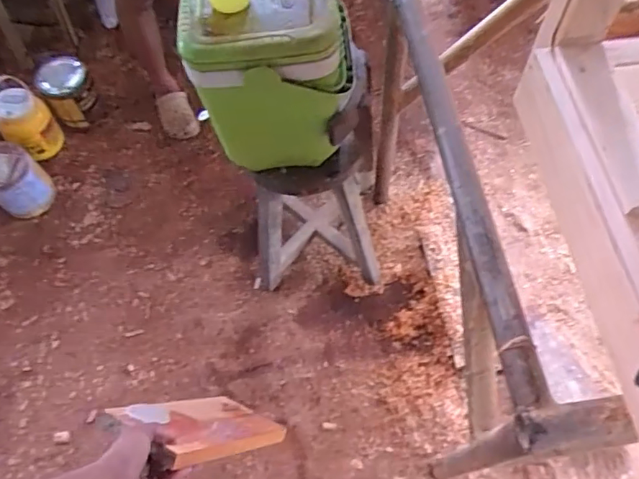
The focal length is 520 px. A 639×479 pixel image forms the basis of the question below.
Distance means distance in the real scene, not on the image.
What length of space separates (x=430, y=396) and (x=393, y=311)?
25.4 cm

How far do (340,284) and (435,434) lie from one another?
486 millimetres

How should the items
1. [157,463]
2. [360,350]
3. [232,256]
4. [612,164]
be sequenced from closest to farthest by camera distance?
1. [612,164]
2. [157,463]
3. [360,350]
4. [232,256]

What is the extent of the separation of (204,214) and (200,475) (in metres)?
0.77

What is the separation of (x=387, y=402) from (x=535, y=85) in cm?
99.4

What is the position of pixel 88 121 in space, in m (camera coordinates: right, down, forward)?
(-0.787, -0.405, 1.797)

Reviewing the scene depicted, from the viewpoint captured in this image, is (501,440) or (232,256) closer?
(501,440)

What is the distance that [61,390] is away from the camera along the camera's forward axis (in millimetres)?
1515

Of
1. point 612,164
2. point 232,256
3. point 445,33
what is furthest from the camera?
point 445,33

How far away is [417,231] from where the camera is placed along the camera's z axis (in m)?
1.60

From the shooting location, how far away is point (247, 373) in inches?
56.59

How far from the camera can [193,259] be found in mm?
1649

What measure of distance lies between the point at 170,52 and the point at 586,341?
1641mm

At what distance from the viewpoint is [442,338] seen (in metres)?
1.44

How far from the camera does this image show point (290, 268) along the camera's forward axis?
5.206ft

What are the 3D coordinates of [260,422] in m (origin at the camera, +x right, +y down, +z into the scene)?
(-0.102, 0.324, 0.943)

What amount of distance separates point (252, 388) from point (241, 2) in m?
0.98

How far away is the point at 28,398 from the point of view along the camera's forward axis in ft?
4.91

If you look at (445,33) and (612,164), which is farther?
(445,33)

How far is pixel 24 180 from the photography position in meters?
1.60

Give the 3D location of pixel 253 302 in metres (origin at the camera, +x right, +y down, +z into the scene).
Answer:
(-0.189, 0.182, 1.538)

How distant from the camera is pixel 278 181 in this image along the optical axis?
1122mm

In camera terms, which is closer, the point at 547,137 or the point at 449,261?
the point at 547,137
